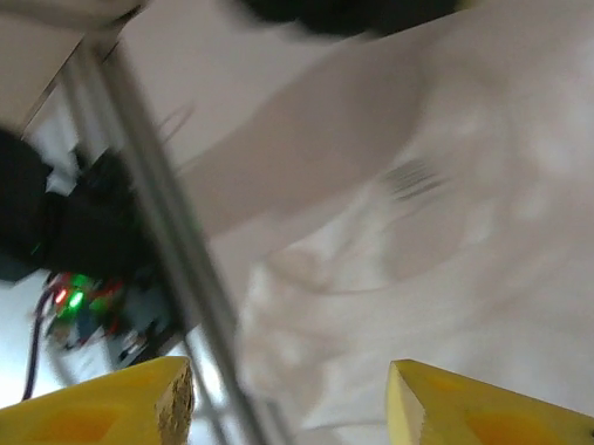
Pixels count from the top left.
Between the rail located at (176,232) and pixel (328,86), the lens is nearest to pixel (328,86).
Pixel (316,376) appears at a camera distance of 0.237 m.
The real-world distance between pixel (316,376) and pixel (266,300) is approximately 0.051 m.
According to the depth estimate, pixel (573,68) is 0.206 m from the camera.
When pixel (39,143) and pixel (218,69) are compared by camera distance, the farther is pixel (39,143).
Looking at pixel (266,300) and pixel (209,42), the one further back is pixel (209,42).
